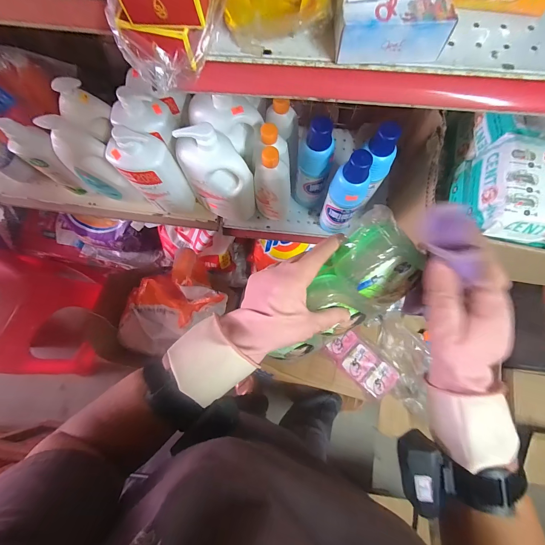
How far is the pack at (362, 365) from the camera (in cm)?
86.0
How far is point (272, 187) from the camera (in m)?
0.562
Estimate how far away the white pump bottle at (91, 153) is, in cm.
59.2
